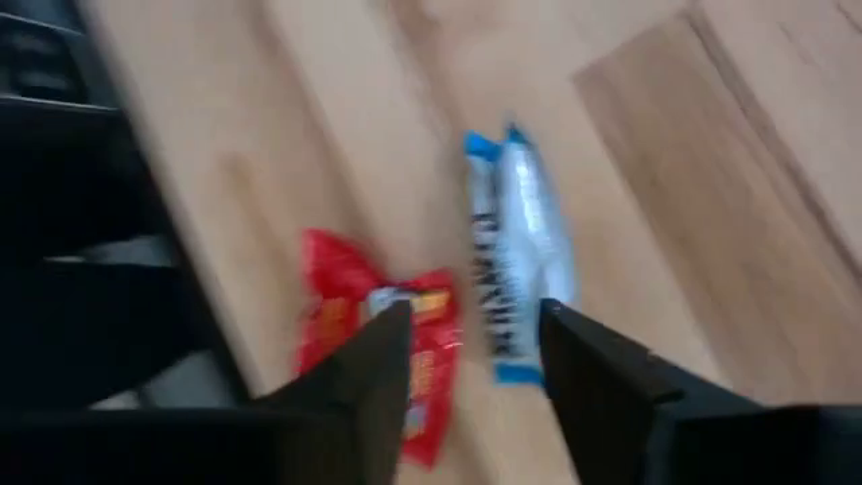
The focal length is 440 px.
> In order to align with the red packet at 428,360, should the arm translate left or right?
Left, judging by the image.
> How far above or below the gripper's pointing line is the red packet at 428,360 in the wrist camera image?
0.040 meters down relative to the gripper axis.
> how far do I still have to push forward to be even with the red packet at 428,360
0.039 meters or so.
